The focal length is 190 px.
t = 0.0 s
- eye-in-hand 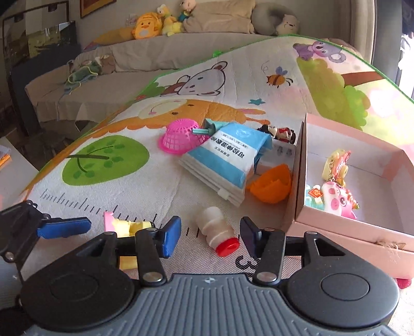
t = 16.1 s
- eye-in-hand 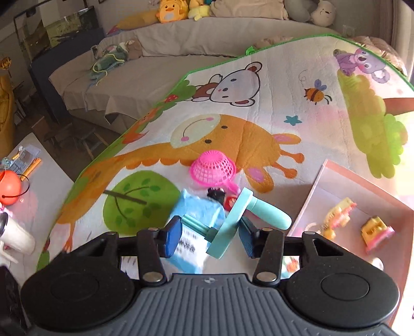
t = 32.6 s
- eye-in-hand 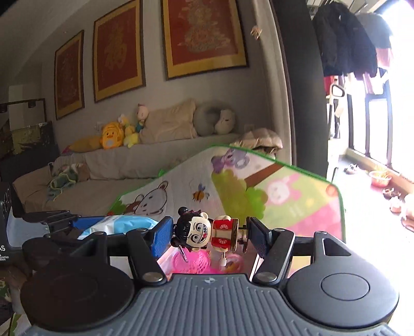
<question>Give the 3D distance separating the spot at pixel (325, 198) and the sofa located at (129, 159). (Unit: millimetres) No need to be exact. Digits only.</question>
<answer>1468</answer>
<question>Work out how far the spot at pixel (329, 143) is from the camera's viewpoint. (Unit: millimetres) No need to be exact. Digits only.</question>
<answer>1160</answer>
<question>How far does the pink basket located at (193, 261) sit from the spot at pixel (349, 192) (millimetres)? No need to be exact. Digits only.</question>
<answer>2205</answer>
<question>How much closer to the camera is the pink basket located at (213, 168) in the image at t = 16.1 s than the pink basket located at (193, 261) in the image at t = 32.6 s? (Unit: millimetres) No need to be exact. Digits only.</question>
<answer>55</answer>
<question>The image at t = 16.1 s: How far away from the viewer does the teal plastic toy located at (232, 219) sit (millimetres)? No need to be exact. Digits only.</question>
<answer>129</answer>
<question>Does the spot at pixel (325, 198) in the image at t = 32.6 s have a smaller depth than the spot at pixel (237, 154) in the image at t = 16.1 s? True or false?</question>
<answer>False.</answer>
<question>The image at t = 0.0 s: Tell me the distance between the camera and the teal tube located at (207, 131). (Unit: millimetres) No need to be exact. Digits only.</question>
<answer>280</answer>
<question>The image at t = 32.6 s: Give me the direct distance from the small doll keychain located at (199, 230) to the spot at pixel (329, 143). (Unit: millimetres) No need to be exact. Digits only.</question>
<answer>1365</answer>
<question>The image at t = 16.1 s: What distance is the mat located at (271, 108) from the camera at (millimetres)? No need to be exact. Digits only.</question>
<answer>496</answer>
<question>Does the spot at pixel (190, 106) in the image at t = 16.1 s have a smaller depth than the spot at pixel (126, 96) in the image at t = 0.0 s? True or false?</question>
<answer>True.</answer>
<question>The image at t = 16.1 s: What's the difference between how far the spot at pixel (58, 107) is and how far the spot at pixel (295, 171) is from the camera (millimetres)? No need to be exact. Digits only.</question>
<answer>1205</answer>
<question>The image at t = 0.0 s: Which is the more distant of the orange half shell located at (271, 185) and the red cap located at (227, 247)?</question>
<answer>orange half shell</answer>
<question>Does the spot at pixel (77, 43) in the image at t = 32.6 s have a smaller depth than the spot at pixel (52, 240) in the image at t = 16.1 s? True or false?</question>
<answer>False.</answer>
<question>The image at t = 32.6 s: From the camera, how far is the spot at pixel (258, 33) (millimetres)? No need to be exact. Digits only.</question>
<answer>765</answer>
